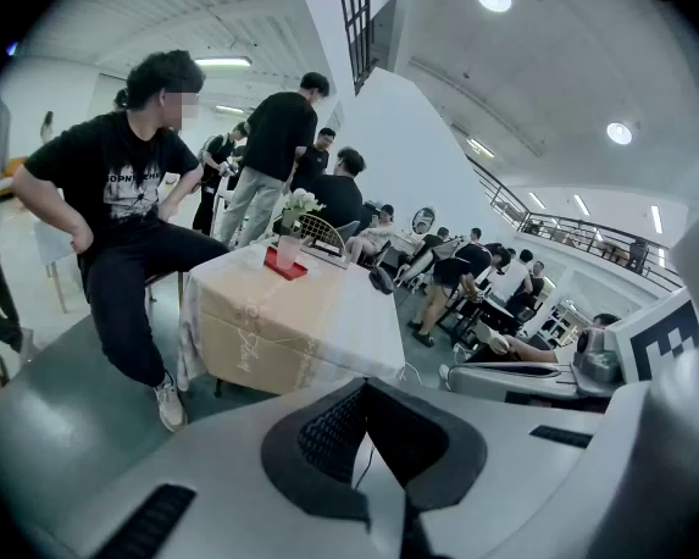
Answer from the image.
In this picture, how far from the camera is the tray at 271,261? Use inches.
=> 24.6 in
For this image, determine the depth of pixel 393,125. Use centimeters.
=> 281.7 cm
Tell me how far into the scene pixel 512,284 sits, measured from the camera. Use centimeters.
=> 230.2 cm
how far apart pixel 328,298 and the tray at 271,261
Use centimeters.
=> 24.5 cm
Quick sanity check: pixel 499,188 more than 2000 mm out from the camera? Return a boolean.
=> True
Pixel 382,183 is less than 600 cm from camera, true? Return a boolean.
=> True
